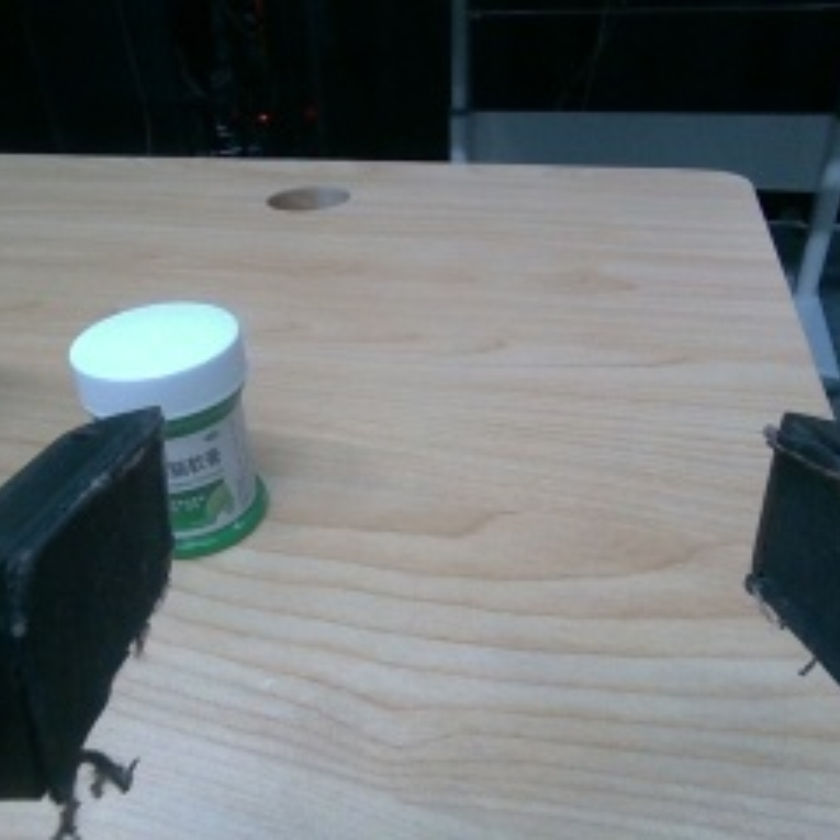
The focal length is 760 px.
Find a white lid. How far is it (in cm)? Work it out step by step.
Location: (155, 358)
Edge pixels: (74, 379), (239, 346)
Span in pixels = sqrt((239 - 74)^2 + (379 - 346)^2) = 168 px
True span ≈ 3.7 cm
Distance = focal length * true span / span in pixels = 760 * 3.7 / 168 = 16.7 cm
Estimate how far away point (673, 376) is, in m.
0.26
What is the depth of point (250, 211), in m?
0.44
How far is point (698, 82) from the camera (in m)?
1.89
